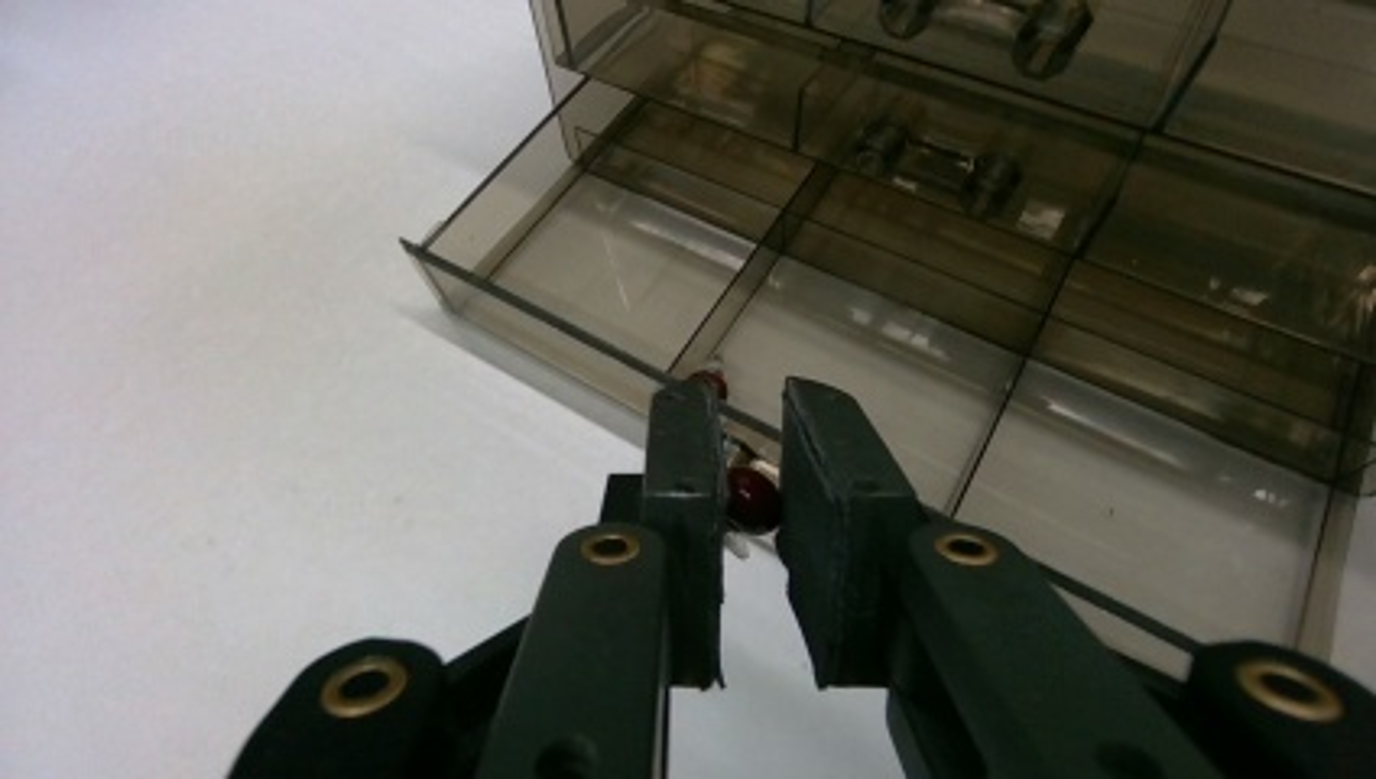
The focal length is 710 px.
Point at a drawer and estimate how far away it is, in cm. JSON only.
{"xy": [907, 348], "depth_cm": 18.9}
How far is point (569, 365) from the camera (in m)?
0.18
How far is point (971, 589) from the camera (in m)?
0.06
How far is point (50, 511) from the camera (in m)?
0.18
